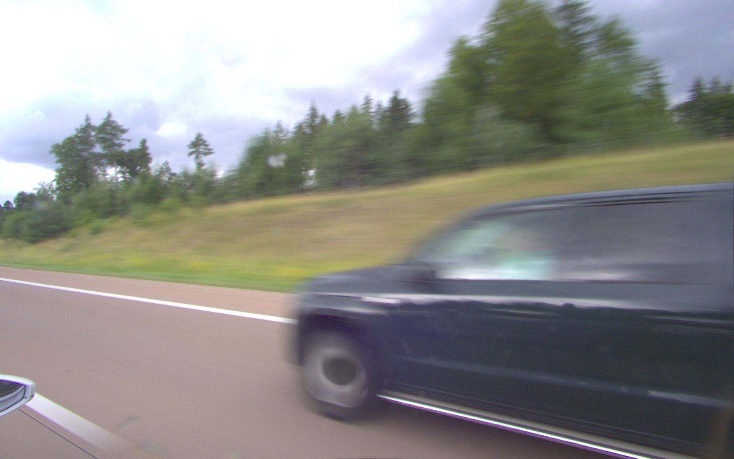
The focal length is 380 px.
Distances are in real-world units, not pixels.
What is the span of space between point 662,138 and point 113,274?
31314 millimetres

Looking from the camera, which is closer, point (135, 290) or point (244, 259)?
point (135, 290)

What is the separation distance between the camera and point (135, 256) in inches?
952

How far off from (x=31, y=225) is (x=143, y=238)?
1897 centimetres

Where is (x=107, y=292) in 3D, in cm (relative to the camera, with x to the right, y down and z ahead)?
(-765, 158, 1105)

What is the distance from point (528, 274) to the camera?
2.40m

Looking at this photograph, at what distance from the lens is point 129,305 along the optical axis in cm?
884

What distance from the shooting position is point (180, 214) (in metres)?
29.2

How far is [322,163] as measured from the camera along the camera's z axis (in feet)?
106

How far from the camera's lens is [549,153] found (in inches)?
1172

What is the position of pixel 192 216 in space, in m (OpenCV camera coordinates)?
(-13.49, -1.46, 28.93)

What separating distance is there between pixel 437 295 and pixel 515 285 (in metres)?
0.53

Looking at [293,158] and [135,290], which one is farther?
[293,158]

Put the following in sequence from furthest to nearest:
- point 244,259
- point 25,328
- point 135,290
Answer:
1. point 244,259
2. point 135,290
3. point 25,328

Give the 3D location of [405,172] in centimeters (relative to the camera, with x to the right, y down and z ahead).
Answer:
(289, -475, 2890)

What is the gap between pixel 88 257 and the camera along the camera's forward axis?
1044 inches

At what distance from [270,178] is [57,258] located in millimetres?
17413

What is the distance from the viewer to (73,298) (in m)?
9.94

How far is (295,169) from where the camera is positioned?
118 ft

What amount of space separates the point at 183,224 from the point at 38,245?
1903 cm

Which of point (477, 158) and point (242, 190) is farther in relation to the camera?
point (242, 190)

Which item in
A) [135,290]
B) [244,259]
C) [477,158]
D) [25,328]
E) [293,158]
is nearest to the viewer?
[25,328]

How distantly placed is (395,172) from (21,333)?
25.4 m
